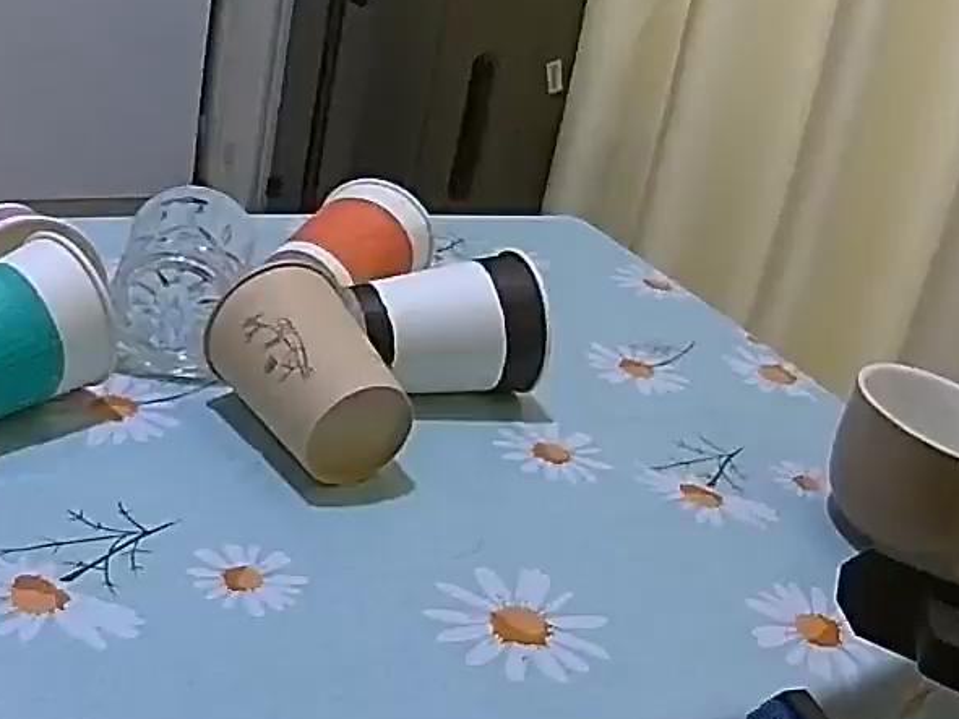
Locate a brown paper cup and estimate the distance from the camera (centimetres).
(x=310, y=382), 40.5 centimetres

